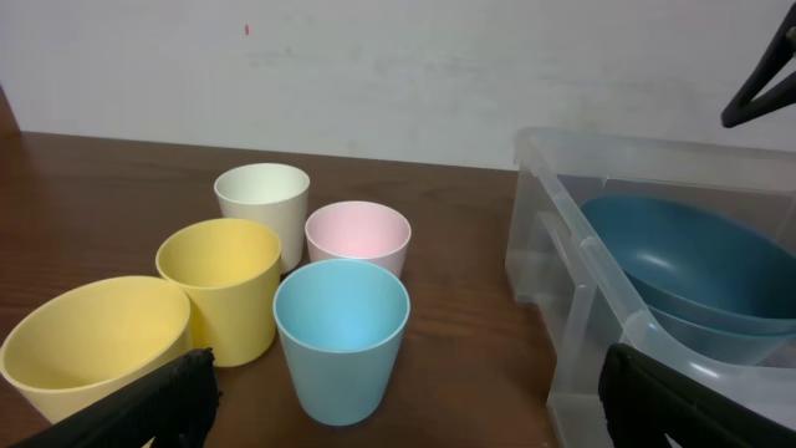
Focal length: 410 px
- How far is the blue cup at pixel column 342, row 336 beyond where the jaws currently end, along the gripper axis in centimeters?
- 15.4 cm
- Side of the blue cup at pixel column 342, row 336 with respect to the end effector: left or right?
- left
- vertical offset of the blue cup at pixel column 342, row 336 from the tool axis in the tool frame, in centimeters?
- down 12.7 cm
